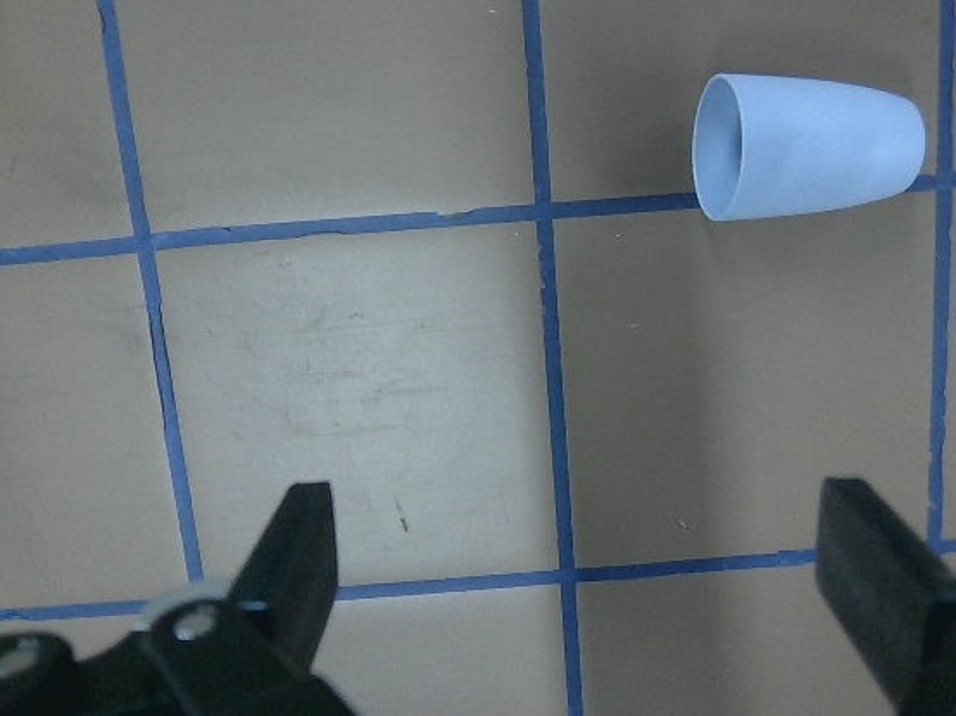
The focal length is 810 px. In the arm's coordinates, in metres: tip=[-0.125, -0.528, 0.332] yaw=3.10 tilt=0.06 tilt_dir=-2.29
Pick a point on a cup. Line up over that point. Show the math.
Cup: at (782, 145)
Where the gripper would land: (530, 275)
Gap right in the picture ~ 0.125 m
Gap up in the picture ~ 0.072 m
Picture right, in the arm's axes = (cos(yaw), sin(yaw)) = (cos(3.10), sin(3.10)) = (-0.999, 0.042)
Picture up, in the arm's axes = (-sin(yaw), cos(yaw)) = (-0.042, -0.999)
Move = gap right * picture right + gap up * picture up = 0.125 * (-0.999, 0.042) + 0.072 * (-0.042, -0.999) = (-0.128, -0.067) m
New position = tip + move = (-0.125, -0.528) + (-0.128, -0.067) = (-0.253, -0.595) m
Distance to move = sqrt((-0.128)**2 + (-0.067)**2) = 0.144 m
Already lined up (within 0.02 m)? 0.144 >= 0.02, so no
